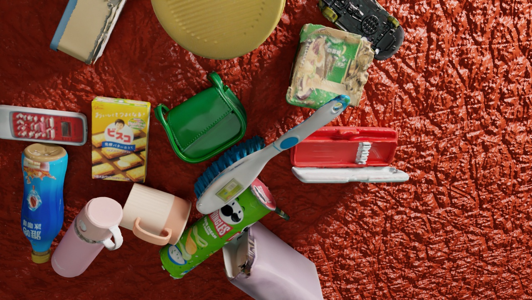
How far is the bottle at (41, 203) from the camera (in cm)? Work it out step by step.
Opposite edges: (44, 143), (42, 263)
Actual size across the line of sight ~ 20.4 cm
Apparent size = sqrt((44 - 42)**2 + (263 - 143)**2) = 120 px
Focal length ~ 380 px
Depth = focal length * actual size / apparent size = 380 * 20.4 / 120 = 64.6 cm
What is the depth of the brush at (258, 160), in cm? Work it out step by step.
Opposite edges: (197, 210), (340, 95)
Actual size across the line of sight ~ 29.5 cm
Apparent size = sqrt((340 - 197)**2 + (210 - 95)**2) = 184 px
Depth = focal length * actual size / apparent size = 380 * 29.5 / 184 = 60.9 cm
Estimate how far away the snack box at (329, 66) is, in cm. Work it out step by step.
Opposite edges: (334, 28), (316, 109)
Actual size across the line of sight ~ 12.9 cm
Apparent size = sqrt((334 - 316)**2 + (109 - 28)**2) = 83 px
Depth = focal length * actual size / apparent size = 380 * 12.9 / 83 = 59.1 cm
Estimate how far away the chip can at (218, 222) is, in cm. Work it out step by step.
Opposite edges: (163, 268), (269, 191)
Actual size across the line of sight ~ 24.2 cm
Apparent size = sqrt((269 - 163)**2 + (268 - 191)**2) = 131 px
Depth = focal length * actual size / apparent size = 380 * 24.2 / 131 = 70.2 cm
